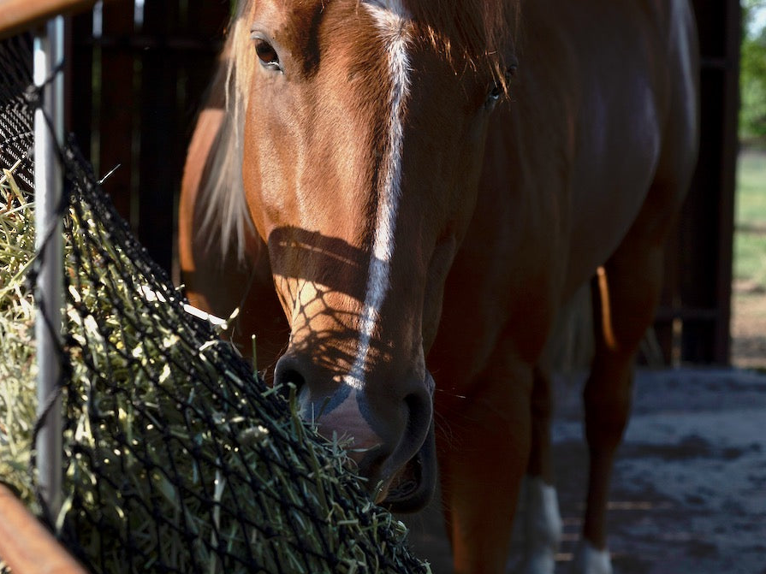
how far away is the vertical metal post seen at (50, 258) from the black netting seen at (171, 414) Looks like 0.26 m.
What distance separates the black netting from the camera? 1.58 m or so.
What depth does the camera see the vertical metal post seen at (50, 258) at? About 1.41 m.
The point at (114, 429) nearer to the lens than the point at (348, 177)? (yes/no) yes
